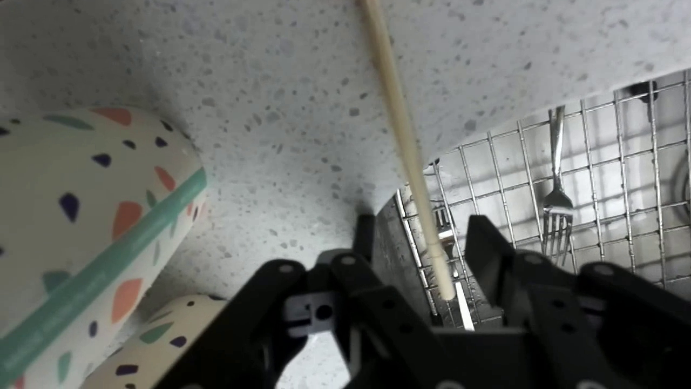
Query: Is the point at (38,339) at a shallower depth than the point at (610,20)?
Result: yes
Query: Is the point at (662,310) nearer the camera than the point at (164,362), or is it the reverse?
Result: the point at (662,310)
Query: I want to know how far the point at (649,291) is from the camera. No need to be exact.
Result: around 11 centimeters
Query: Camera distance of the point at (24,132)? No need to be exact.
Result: around 10 centimeters
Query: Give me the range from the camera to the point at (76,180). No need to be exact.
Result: around 10 centimeters
